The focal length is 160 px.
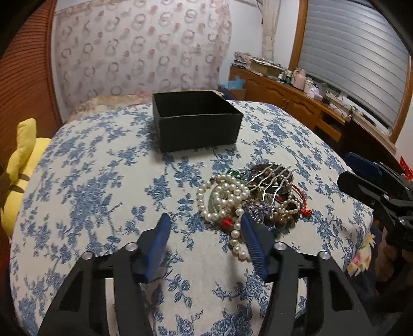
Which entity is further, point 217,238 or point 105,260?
point 217,238

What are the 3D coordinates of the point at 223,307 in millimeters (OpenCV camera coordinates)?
(14, 110, 99)

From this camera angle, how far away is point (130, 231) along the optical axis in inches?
5.47

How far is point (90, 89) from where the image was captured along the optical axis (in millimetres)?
1383

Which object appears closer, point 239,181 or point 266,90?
point 239,181

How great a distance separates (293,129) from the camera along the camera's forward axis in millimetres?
361

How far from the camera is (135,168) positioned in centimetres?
20.1

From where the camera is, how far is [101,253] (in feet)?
0.38

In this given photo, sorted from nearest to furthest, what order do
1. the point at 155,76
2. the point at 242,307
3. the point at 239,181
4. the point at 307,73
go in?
the point at 242,307 → the point at 239,181 → the point at 307,73 → the point at 155,76

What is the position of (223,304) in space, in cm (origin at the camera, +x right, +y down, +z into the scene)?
(1.4, 10.8, 10.1)

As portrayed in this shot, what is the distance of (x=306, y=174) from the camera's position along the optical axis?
0.23 meters

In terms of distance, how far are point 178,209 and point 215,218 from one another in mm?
41

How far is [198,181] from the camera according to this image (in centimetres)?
19.8

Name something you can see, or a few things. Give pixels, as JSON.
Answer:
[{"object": "yellow plush toy", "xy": [22, 165]}, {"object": "white pearl strand", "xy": [234, 193]}]

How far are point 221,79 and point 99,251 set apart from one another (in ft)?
8.03

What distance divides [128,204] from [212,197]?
95mm

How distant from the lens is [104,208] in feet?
0.50

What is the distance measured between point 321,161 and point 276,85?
149.7cm
